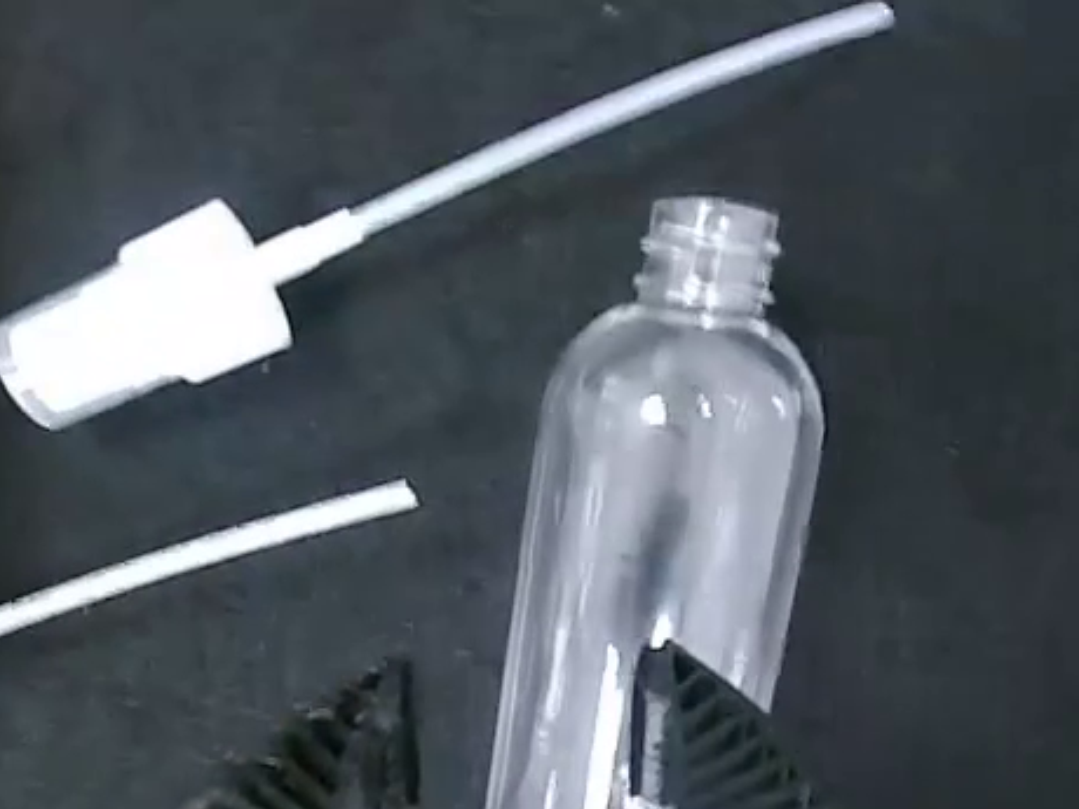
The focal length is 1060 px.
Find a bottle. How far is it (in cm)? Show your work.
Location: (679, 446)
Edges: (522, 549), (791, 592)
Apparent span = √((791 − 522)² + (592 − 549)²) = 272 px
Physical span ≈ 4.2 cm
Distance = focal length × physical span ÷ apparent span = 1060 × 4.2 ÷ 272 = 16.4 cm
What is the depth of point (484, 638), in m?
0.192
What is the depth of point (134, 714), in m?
0.193
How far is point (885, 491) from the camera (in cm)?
18.7
